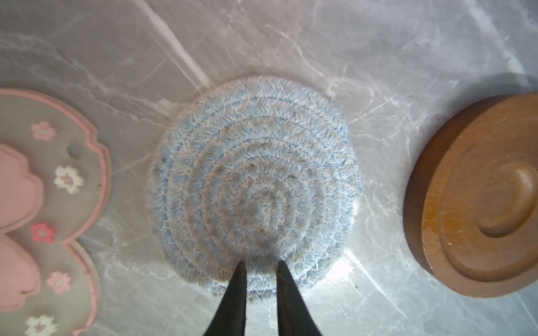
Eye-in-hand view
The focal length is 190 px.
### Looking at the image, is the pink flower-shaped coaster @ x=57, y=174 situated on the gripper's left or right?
Left, as far as I can tell.

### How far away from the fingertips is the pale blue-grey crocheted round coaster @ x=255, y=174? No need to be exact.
Approximately 5 cm.

